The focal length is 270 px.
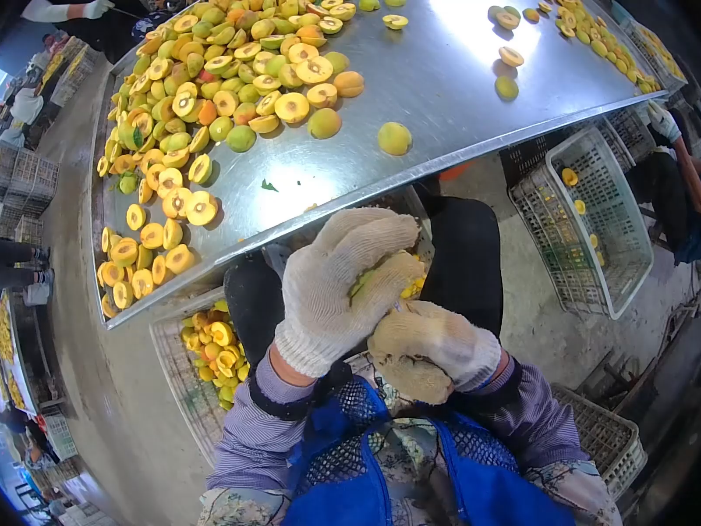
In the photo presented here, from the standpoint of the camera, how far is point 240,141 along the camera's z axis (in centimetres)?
46.1

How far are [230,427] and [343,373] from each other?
0.141 meters

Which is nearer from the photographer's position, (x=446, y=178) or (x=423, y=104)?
(x=423, y=104)

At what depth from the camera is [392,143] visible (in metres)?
0.429

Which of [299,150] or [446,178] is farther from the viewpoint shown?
[446,178]

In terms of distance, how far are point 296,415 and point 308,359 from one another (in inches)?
3.50

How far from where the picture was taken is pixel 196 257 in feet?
1.577

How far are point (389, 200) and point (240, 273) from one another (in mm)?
461

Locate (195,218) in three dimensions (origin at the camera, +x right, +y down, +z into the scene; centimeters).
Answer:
(-29.3, -8.2, 44.5)

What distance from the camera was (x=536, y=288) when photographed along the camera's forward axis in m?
0.744

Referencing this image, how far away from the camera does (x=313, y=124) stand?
1.462 feet

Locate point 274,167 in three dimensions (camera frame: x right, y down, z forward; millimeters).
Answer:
(-143, -180, 471)

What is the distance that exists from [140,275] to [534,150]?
1241 mm

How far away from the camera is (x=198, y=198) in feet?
1.466

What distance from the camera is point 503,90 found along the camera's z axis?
416 millimetres

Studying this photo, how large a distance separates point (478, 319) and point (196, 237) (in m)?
0.548

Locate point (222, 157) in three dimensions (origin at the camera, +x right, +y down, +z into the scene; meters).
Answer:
(-0.268, -0.221, 0.490)

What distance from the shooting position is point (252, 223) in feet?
1.544

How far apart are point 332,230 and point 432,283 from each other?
0.290 m

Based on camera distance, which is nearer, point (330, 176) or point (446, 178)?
point (330, 176)

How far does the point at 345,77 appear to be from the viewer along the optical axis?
0.433 meters
